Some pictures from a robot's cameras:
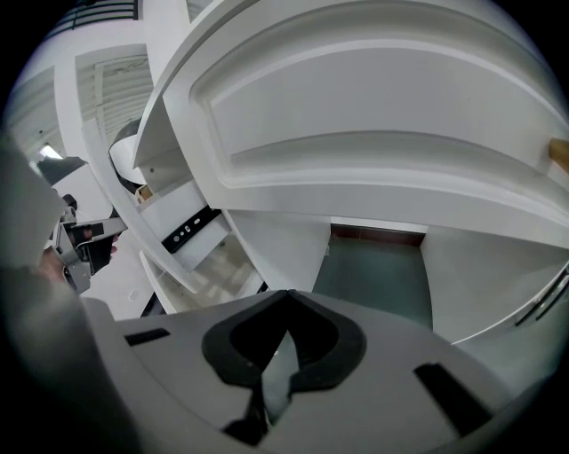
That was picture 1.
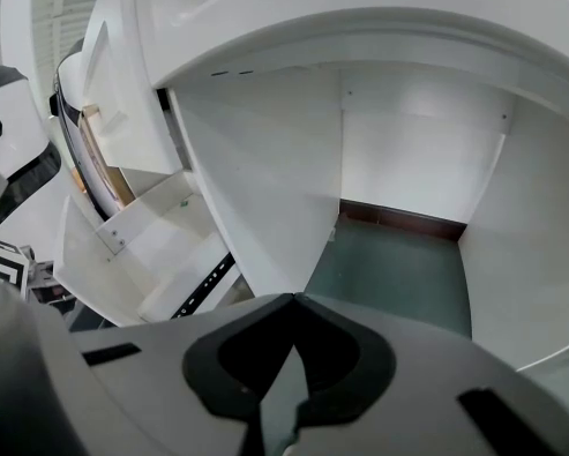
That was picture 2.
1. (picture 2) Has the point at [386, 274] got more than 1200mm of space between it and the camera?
no
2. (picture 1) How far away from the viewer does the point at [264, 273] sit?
Looking through the camera, the point at [264, 273] is about 255mm away.
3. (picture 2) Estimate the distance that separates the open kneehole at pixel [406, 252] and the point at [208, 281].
The vector from the open kneehole at pixel [406, 252] to the point at [208, 281] has a length of 701mm.
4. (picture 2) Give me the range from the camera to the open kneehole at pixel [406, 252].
Judging by eye, the open kneehole at pixel [406, 252] is 609mm from the camera.
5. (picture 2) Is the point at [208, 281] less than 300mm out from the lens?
yes
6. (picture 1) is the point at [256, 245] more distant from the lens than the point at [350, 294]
no
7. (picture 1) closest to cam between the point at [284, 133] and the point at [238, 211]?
Depth-wise, of the point at [284, 133] and the point at [238, 211], the nearer is the point at [284, 133].
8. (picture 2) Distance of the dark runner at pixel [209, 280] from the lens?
The distance between the lens and the dark runner at pixel [209, 280] is 228mm.
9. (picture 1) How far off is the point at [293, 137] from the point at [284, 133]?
Straight-line distance, the point at [284, 133] to the point at [293, 137]: 6mm.
